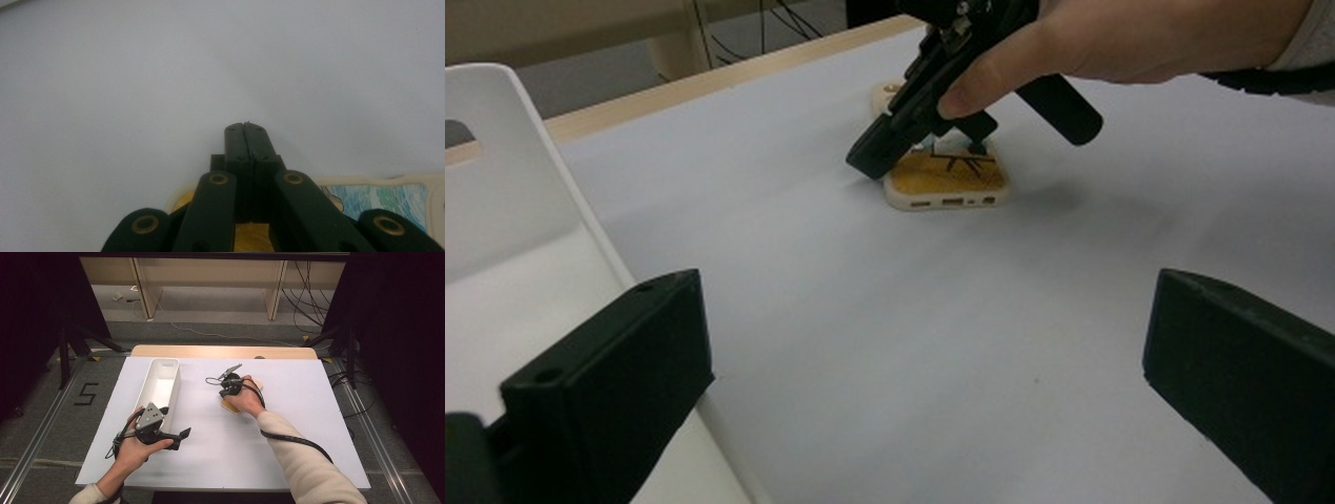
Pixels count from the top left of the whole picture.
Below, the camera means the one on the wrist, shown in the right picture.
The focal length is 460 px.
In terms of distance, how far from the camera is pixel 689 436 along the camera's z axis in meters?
0.182

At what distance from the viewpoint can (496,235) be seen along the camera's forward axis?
9.69 inches

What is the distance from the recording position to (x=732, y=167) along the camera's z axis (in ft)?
1.059

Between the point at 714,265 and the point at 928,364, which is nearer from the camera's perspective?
the point at 928,364

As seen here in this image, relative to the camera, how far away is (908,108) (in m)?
0.262

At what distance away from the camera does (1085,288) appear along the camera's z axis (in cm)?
24.6

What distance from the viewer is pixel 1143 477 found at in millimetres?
175

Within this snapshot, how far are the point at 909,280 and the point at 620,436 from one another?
0.191m

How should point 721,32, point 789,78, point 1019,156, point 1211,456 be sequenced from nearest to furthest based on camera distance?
1. point 1211,456
2. point 1019,156
3. point 789,78
4. point 721,32

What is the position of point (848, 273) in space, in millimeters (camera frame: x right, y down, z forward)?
(-22, 12, 250)

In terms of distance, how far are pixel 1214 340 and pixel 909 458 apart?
0.129 m

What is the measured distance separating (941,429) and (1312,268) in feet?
0.801

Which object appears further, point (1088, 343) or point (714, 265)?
point (714, 265)

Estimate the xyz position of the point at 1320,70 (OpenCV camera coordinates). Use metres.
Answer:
(0.196, -0.083, 0.206)

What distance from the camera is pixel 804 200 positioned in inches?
11.68

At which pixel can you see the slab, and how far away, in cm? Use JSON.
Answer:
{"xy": [947, 183], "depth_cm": 29.1}

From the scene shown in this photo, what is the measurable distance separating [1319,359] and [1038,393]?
0.480 feet

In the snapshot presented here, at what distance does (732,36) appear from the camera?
2.094 meters
